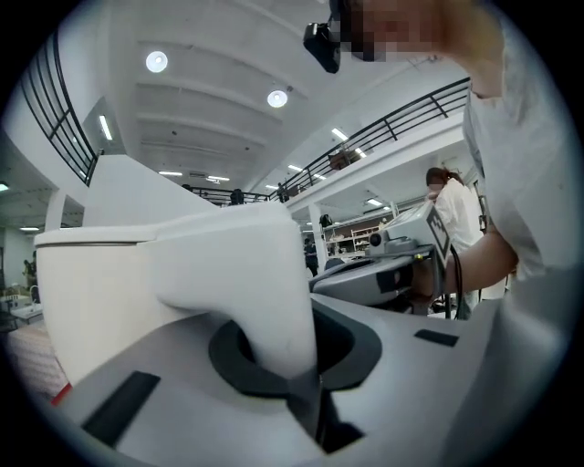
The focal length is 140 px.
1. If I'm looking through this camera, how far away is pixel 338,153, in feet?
11.2ft
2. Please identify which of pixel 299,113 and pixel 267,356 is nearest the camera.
Pixel 267,356
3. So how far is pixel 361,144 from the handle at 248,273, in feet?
14.2ft
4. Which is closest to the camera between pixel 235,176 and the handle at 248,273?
The handle at 248,273
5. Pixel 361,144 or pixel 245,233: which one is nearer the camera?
Pixel 245,233
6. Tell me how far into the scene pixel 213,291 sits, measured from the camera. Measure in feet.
0.2ft
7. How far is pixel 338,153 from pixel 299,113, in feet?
5.9ft
